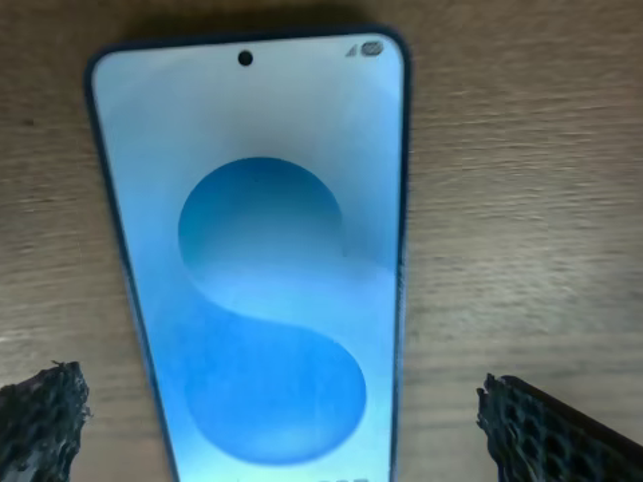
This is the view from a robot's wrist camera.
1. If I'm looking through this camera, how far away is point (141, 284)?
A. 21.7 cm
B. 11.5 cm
B
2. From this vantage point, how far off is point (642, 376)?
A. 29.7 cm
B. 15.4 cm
B
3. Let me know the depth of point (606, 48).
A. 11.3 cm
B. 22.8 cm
A
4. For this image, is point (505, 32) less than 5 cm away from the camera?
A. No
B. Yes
A
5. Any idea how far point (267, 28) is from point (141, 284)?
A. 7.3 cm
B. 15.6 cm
A
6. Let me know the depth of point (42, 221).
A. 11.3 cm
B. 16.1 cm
A
